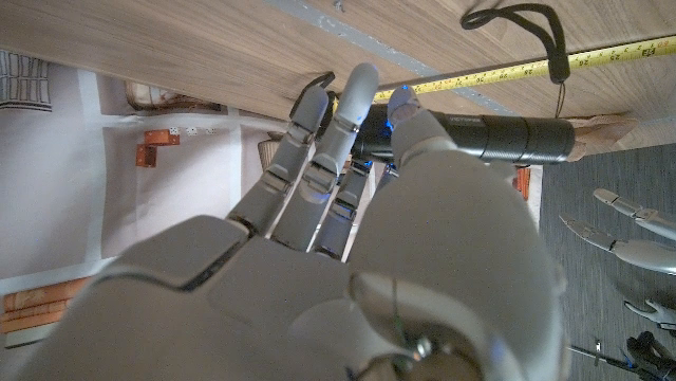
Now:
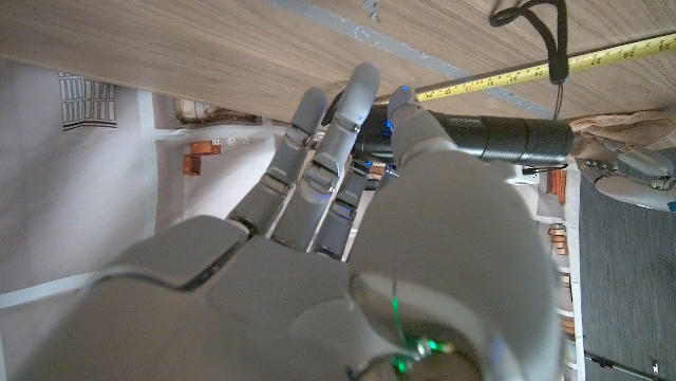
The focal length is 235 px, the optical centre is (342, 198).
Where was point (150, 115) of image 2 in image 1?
[95, 99]
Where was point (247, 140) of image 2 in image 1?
[210, 130]
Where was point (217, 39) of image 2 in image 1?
[165, 18]
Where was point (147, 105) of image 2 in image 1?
[90, 87]
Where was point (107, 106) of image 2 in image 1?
[38, 86]
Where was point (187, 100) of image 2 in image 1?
[140, 83]
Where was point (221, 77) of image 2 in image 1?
[176, 61]
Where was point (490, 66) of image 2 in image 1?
[458, 65]
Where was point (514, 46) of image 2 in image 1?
[480, 47]
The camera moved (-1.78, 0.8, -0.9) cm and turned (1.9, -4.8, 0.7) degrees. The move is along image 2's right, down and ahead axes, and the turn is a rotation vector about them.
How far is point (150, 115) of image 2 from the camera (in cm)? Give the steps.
Same point in image 1: (95, 99)
Lens distortion: small, but non-square pixels can throw off triangulation
Depth ≈ 38.9 cm
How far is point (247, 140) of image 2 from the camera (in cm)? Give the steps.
Same point in image 1: (210, 130)
Lens distortion: small
With the camera's turn undone = (210, 130) rotated by (-1.9, 4.8, -0.7) degrees = (235, 142)
Parallax in x = 235 − 247 = -12 px
Pixels from centre = 235 − 342 = -107 px
Depth = (focal length × move right − pixels from centre × move ahead) ÷ parallax = (235 × (-1.78) − (-107) × (-0.9)) ÷ (-12) = (-418.3 − 96.3) ÷ (-12) = -514.6 ÷ (-12) = 42.9 cm
